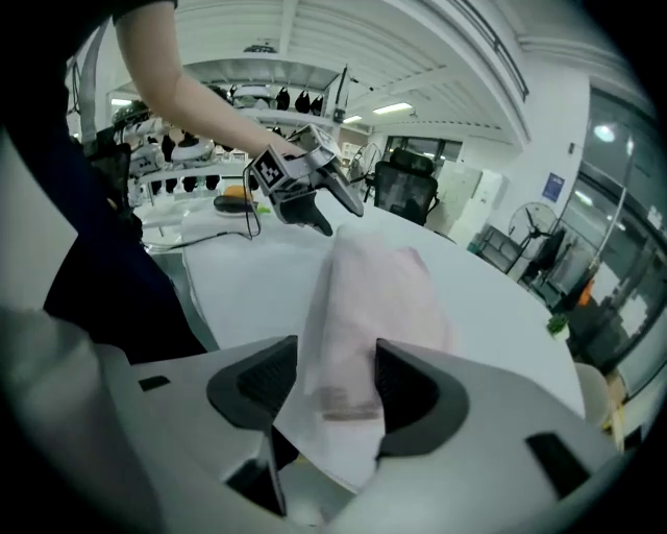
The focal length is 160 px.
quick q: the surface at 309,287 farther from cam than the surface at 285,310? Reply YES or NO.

YES.

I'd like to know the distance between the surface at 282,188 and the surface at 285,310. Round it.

The distance is about 17 centimeters.

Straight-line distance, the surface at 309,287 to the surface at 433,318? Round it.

Roughly 18 centimeters in a straight line.

